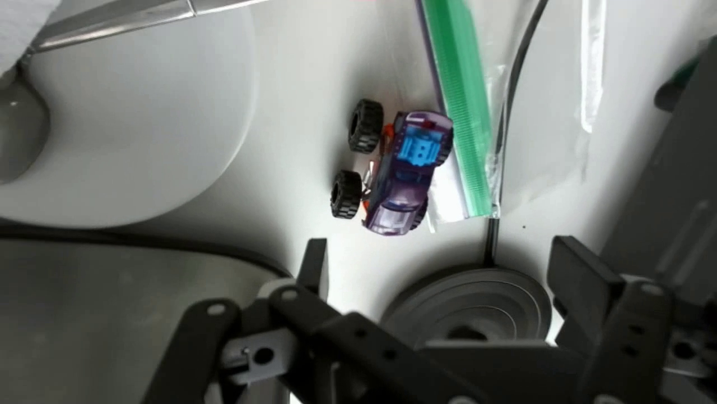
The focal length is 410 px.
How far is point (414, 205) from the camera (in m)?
0.196
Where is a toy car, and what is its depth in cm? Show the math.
Position in the image: (414, 139)
Endpoints: (374, 231), (407, 112)
Size in the image = √((407 - 374)² + (231 - 112)²) = 123 px
Actual size ≈ 5.9 cm
Depth = focal length × actual size / size in the image = 410 × 5.9 / 123 = 19.7 cm
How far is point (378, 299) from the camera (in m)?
0.280
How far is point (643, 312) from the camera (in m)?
0.099
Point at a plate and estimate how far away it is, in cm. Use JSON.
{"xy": [148, 90], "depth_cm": 18.2}
